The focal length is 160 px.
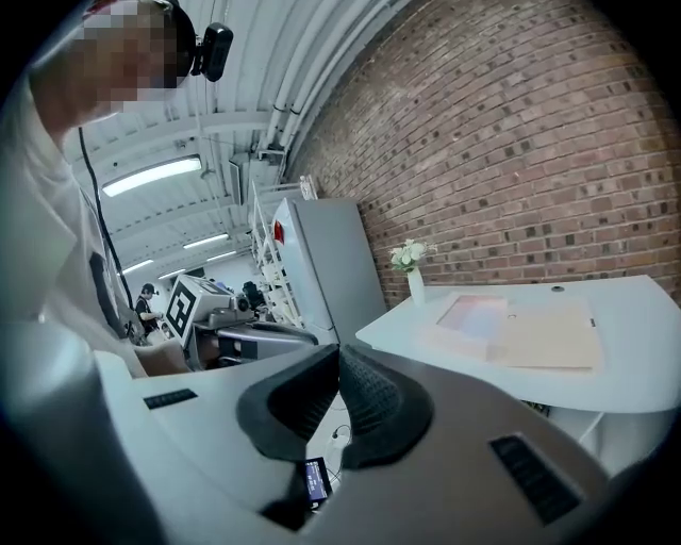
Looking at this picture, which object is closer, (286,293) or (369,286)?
(369,286)

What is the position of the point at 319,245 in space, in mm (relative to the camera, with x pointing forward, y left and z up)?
(1030, 132, 139)

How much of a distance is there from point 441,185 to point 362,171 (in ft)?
2.13

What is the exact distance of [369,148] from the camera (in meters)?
1.02

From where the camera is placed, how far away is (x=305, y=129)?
1.60m

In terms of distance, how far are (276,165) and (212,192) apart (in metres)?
1.78

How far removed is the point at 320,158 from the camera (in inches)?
61.00

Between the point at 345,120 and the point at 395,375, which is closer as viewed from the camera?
the point at 395,375

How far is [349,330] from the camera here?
1.08m

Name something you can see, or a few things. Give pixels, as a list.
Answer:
- folder [544, 334]

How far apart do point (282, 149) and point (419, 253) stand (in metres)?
2.18

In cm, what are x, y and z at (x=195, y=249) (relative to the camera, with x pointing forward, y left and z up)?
(365.0, 414.5, 48.7)

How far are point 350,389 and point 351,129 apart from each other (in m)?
1.56

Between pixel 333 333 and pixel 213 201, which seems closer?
pixel 333 333

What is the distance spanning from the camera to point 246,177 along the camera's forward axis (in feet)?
7.30

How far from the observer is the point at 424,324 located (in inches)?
23.38

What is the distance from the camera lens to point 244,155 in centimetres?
187.6

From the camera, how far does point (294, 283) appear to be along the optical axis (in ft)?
4.11
